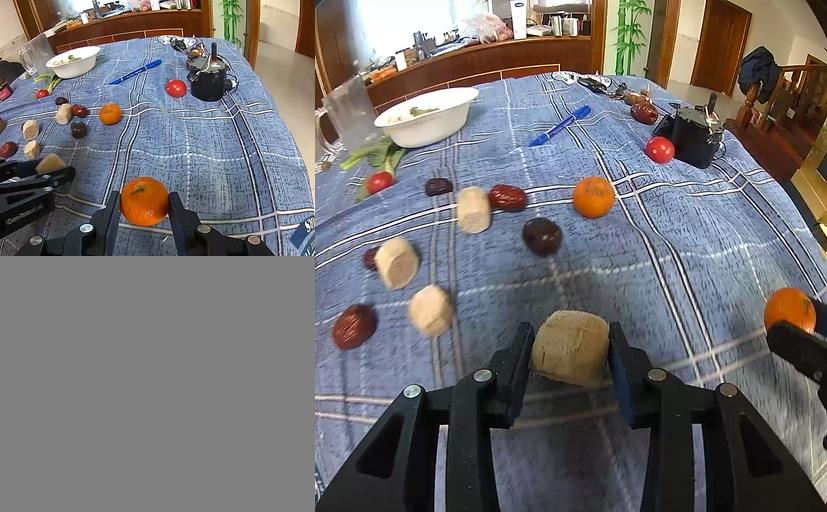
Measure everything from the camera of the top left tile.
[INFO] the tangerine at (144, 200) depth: 10 cm.
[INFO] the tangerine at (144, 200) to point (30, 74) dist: 71 cm.
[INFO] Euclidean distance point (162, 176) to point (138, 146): 5 cm.
